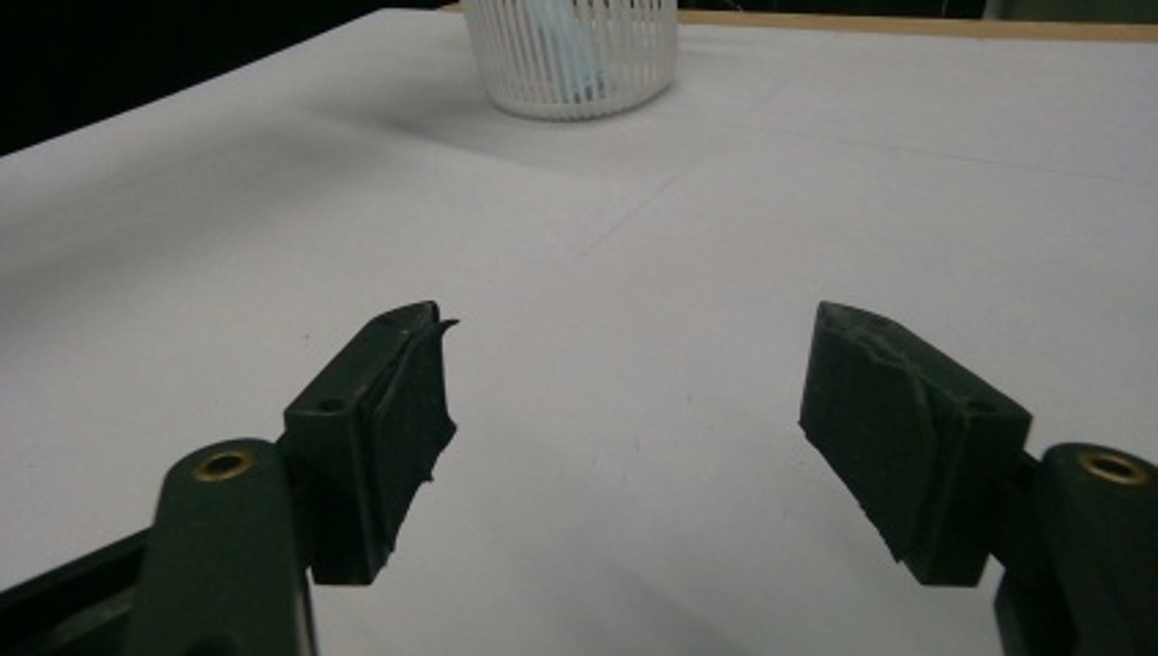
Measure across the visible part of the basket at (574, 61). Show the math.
Physical size ~ 11.8 cm
Opposite edges: (476, 60), (675, 60)
Apparent size = 675 - 476 = 199 px
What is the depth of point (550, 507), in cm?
16.0
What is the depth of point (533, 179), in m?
0.30
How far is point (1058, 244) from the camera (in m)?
0.20
